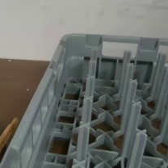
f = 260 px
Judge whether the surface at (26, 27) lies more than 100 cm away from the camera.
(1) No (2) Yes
(1)
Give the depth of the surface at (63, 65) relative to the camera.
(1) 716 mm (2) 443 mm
(2)
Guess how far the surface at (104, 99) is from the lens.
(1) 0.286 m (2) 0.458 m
(2)
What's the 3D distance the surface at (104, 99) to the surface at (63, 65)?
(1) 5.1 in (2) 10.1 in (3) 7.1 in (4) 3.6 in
(4)
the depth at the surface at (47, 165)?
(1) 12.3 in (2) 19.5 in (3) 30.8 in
(1)
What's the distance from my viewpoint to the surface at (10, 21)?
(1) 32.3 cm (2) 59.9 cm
(2)
